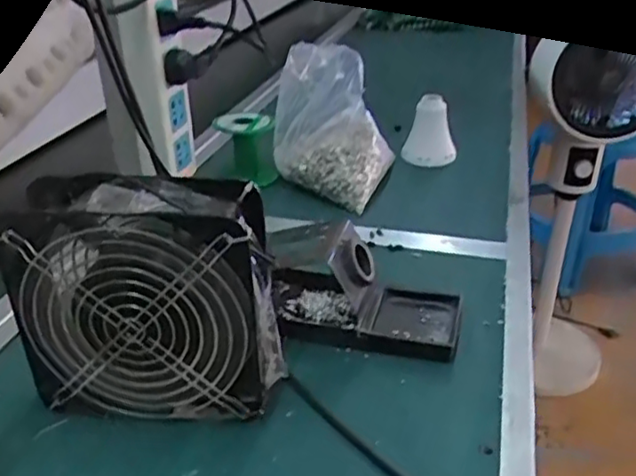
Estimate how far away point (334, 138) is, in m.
0.64
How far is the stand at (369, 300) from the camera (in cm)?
50.1
